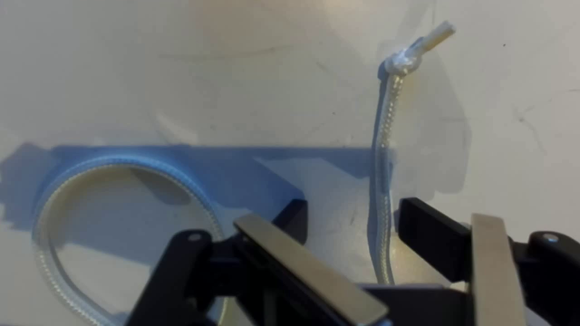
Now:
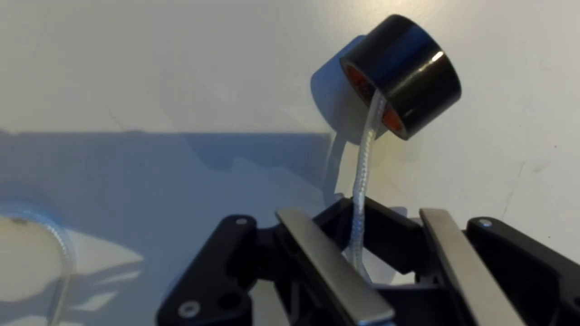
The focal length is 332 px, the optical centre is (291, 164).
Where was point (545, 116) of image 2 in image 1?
out of view
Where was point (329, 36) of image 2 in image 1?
out of view
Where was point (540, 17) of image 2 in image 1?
out of view
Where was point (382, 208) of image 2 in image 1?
on the gripper
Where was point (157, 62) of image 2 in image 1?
out of view
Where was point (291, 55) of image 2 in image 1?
out of view
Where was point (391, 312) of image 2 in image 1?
on the gripper
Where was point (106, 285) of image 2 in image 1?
out of view
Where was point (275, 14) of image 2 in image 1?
out of view
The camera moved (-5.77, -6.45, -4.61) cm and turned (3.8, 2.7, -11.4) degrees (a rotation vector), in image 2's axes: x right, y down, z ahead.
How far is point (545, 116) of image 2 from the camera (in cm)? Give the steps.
Match in image 1: out of view, so can't triangulate
Estimated depth ≈ 17.0 cm
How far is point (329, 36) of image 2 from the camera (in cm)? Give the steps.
Match in image 1: out of view, so can't triangulate
Estimated depth ≈ 15.7 cm
